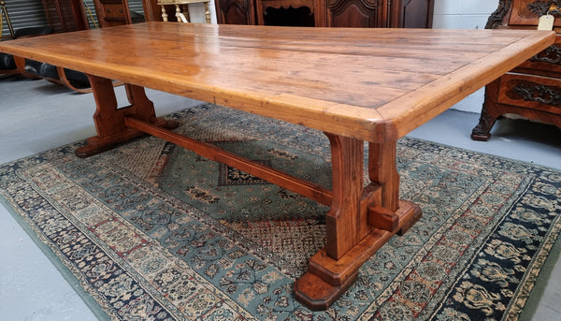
Q: How far should the jaws open to grab the cabinet leg at column 483, row 125 (m)? Leave out the unit.
A: 0.10
Q: What's your best estimate of how long the cabinet leg at column 483, row 125 is (m)? Leave out the unit.
A: 0.23
